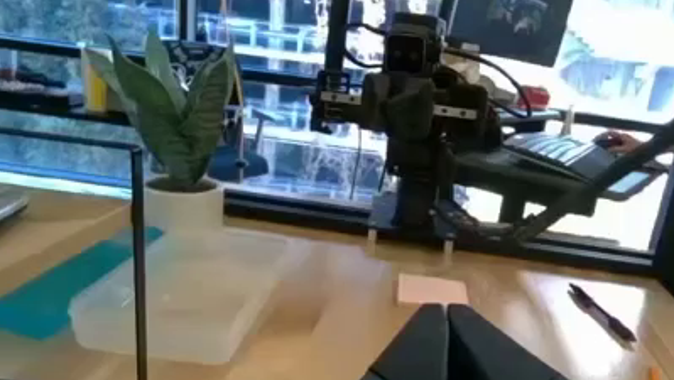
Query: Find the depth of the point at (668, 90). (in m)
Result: 2.104
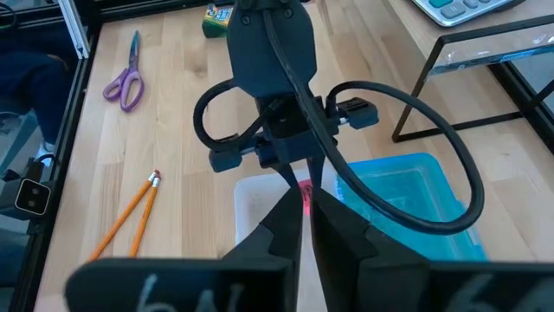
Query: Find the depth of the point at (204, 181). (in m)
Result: 0.410
